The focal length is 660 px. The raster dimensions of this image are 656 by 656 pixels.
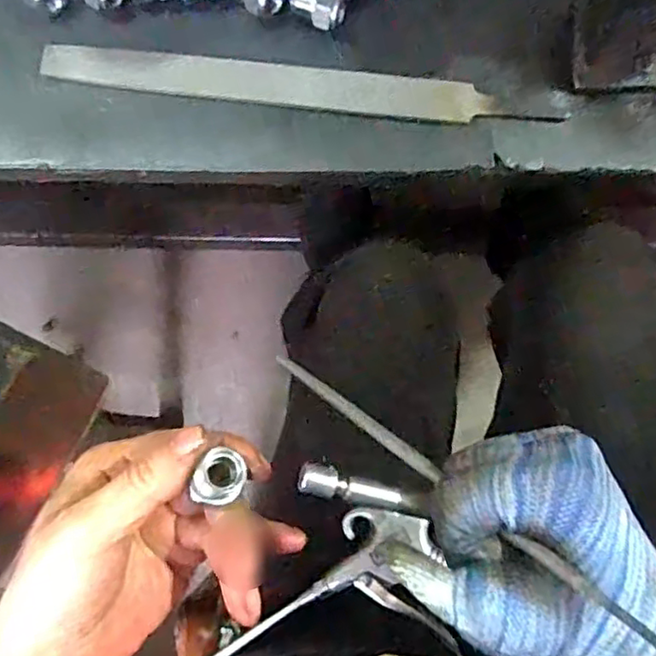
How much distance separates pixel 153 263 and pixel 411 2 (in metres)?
0.681

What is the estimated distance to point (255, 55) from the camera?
39.3 centimetres

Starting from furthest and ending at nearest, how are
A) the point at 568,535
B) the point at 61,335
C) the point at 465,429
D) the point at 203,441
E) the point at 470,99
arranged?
1. the point at 61,335
2. the point at 465,429
3. the point at 470,99
4. the point at 203,441
5. the point at 568,535

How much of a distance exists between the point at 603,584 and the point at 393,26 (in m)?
0.329

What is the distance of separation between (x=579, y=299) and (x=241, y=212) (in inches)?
20.74

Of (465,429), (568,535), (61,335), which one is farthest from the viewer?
(61,335)

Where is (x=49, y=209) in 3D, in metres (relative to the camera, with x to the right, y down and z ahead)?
(-0.360, -0.153, 0.861)

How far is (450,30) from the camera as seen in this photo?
39.3cm

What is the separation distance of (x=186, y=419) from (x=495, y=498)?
2.490 ft

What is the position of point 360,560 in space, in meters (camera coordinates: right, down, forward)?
(0.021, 0.145, 0.413)

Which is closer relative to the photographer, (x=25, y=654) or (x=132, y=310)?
(x=25, y=654)

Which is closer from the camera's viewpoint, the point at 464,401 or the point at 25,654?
the point at 25,654

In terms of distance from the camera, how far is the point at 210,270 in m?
0.990

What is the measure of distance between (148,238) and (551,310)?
0.615 meters

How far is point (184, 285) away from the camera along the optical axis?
0.985 meters

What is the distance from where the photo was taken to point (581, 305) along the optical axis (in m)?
0.439

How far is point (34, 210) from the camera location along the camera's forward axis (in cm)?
85.5

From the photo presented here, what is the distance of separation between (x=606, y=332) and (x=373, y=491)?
0.256m

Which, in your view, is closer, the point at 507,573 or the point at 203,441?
the point at 507,573

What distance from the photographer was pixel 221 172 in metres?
0.397

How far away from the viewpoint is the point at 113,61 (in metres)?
0.389

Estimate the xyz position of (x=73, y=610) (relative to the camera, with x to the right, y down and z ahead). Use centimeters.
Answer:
(-9.4, 10.4, 25.0)

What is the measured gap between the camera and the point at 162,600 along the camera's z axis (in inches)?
11.43
